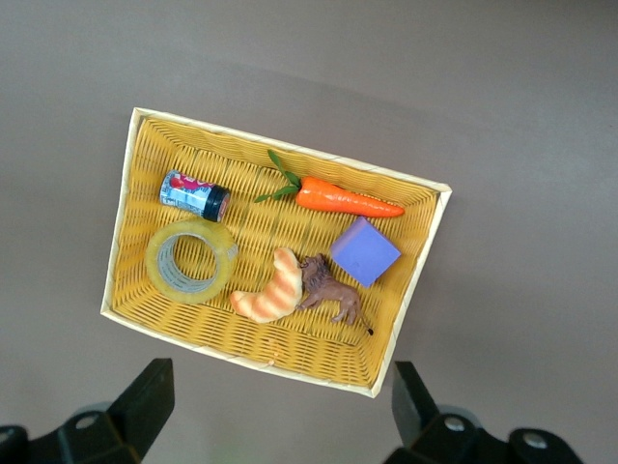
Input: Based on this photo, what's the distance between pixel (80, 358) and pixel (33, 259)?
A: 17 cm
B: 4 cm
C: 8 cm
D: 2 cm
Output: A: 17 cm
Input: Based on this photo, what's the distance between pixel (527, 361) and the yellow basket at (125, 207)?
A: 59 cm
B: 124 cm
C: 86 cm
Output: A: 59 cm
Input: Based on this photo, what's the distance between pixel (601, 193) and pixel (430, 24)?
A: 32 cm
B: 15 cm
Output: A: 32 cm
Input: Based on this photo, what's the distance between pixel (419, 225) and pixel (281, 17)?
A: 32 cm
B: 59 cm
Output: A: 32 cm
